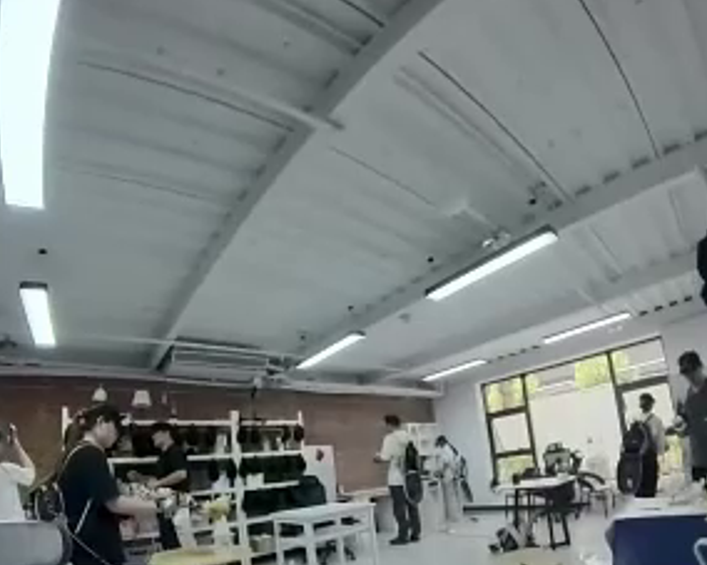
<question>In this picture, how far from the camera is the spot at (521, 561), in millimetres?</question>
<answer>641 mm</answer>
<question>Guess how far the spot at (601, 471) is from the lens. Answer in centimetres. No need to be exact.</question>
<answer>394 cm</answer>
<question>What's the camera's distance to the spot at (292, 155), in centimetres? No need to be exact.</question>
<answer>202 cm</answer>
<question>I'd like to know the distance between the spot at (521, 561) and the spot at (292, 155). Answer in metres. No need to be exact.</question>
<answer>2.00 m</answer>
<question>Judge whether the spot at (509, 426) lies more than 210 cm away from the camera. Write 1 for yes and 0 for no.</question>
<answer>1</answer>
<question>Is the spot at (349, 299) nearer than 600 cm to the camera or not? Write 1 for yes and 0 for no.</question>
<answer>1</answer>
